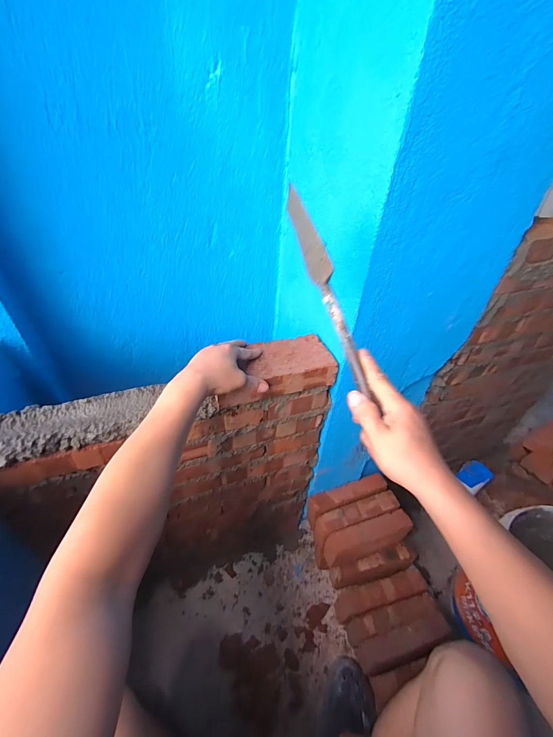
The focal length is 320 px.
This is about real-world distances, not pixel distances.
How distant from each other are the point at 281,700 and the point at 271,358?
766 millimetres

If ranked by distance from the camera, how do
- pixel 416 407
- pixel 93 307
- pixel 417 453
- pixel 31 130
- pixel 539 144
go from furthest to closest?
1. pixel 416 407
2. pixel 93 307
3. pixel 31 130
4. pixel 539 144
5. pixel 417 453

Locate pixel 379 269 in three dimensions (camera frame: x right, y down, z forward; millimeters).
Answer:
(147, -141, 458)

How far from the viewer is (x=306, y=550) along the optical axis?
0.945m

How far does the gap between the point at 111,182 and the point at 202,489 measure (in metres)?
0.608

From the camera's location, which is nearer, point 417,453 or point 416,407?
point 417,453

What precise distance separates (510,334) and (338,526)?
59.8 cm

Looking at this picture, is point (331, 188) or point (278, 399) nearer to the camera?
point (331, 188)

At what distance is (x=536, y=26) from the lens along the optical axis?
33.3 cm

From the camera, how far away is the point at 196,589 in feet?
2.822

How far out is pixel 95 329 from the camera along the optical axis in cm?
72.5

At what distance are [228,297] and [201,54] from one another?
427 mm

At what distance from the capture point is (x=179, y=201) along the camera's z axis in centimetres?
62.3

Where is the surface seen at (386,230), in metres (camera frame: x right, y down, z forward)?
(0.145, -0.182, 0.422)

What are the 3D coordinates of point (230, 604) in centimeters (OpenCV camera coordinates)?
(-11.9, 61.4, 83.7)

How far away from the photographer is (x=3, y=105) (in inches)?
18.60

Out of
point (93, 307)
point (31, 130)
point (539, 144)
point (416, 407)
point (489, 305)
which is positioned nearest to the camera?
point (539, 144)

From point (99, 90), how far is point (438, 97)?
49.2 cm

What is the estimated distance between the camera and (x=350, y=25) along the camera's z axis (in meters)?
0.397

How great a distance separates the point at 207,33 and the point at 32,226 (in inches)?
16.81

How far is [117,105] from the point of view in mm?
513

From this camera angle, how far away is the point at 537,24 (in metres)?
0.331
